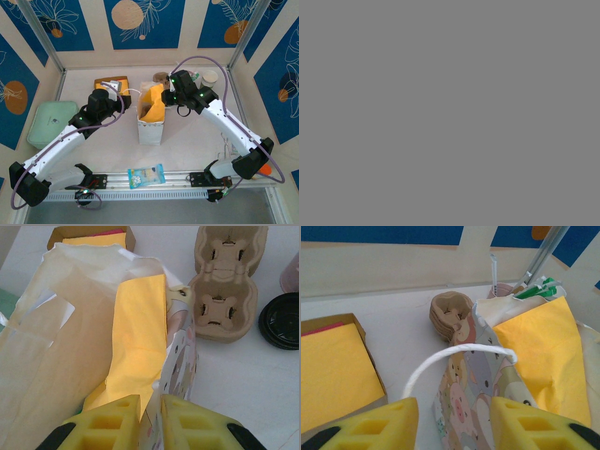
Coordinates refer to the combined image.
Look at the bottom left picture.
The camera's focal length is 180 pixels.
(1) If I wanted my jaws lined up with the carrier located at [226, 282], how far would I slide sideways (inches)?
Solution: 4.7 right
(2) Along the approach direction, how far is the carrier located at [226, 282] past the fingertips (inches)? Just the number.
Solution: 9.0
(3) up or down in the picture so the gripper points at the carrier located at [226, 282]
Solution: up
